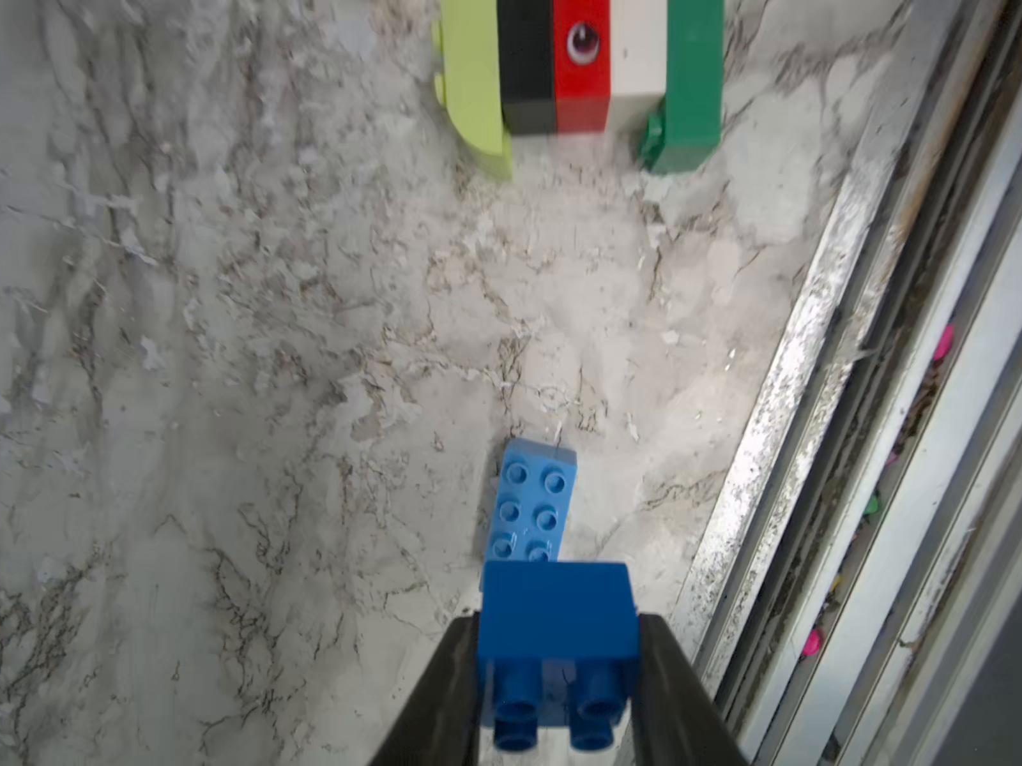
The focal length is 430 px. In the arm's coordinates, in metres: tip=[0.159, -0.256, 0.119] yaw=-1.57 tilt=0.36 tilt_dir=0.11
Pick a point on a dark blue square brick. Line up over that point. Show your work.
Dark blue square brick: pixel (556, 595)
Going straight down, the gripper lands at: (548, 633)
Offset right in the image: about 0.002 m
Offset up in the image: about 0.015 m
Image right, in the arm's axes = (cos(yaw), sin(yaw)) = (cos(-1.57), sin(-1.57)) = (0.001, -1.000)
Image up, in the arm's axes = (-sin(yaw), cos(yaw)) = (1.000, 0.001)
Move = offset right * image right + offset up * image up = 0.002 * (0.001, -1.000) + 0.015 * (1.000, 0.001) = (0.015, -0.002) m
New position = tip + move = (0.159, -0.256) + (0.015, -0.002) = (0.174, -0.258) m
Distance to move = sqrt(0.015^2 + (-0.002)^2) = 0.015 m
Lined up before the move (within 0.02 m)? 0.015 < 0.02, so yes
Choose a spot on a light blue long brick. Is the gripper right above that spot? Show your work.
Light blue long brick: pixel (533, 504)
Going straight down, the gripper lands at: (548, 633)
Offset right in the image: about -0.010 m
Offset up in the image: about -0.005 m, ignoring height (the point only appears above the landing spot because of the viewpoint)
Image right, in the arm's axes = (cos(yaw), sin(yaw)) = (cos(-1.57), sin(-1.57)) = (0.001, -1.000)
Image up, in the arm's axes = (-sin(yaw), cos(yaw)) = (1.000, 0.001)
Move = offset right * image right + offset up * image up = -0.010 * (0.001, -1.000) + (-0.005) * (1.000, 0.001) = (-0.005, 0.010) m
New position = tip + move = (0.159, -0.256) + (-0.005, 0.010) = (0.154, -0.246) m
Distance to move = sqrt((-0.005)^2 + 0.010^2) = 0.011 m
Lined up (within 0.02 m)? 0.011 < 0.02, so yes
